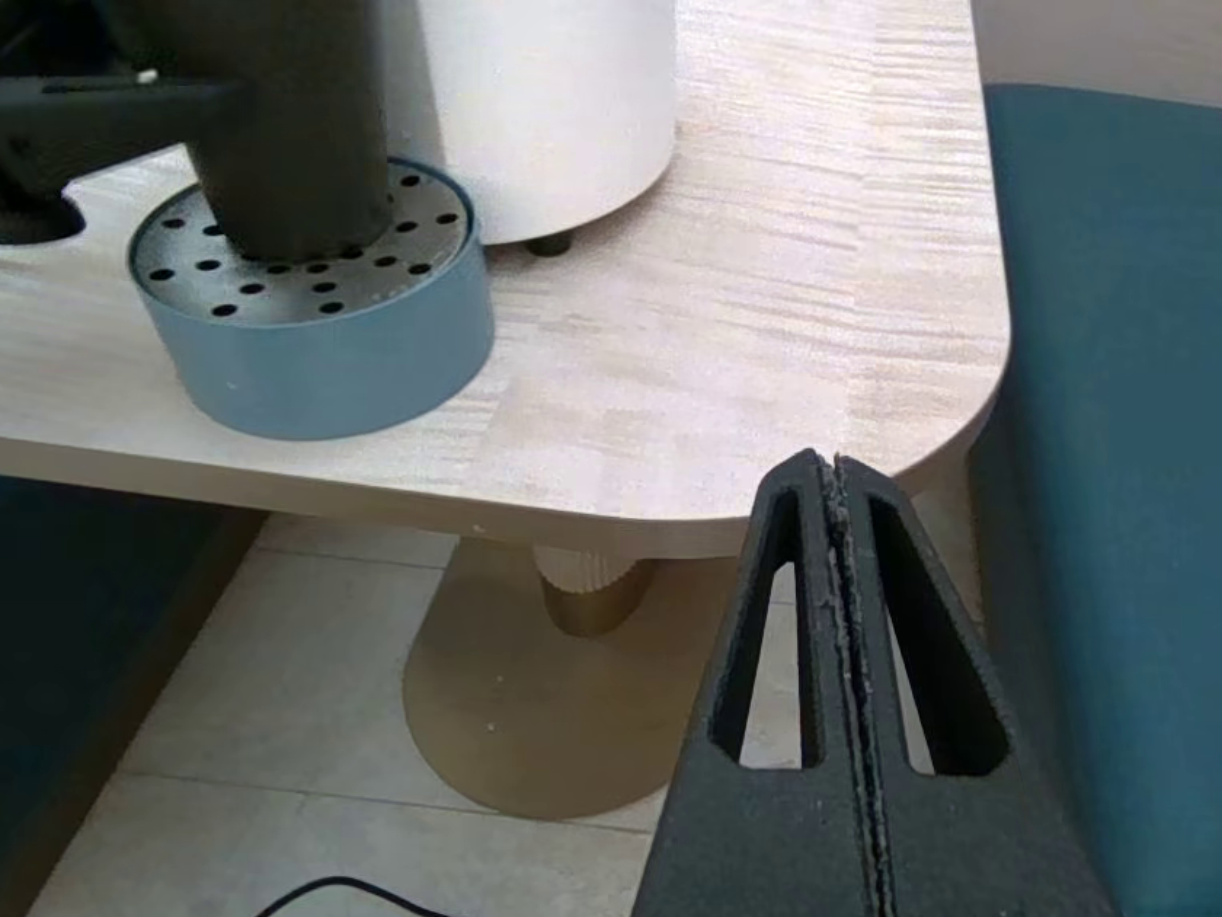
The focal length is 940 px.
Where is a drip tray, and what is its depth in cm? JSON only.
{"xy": [313, 344], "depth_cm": 31.1}
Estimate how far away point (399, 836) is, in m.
0.971
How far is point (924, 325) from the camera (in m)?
0.405
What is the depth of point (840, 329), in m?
0.397
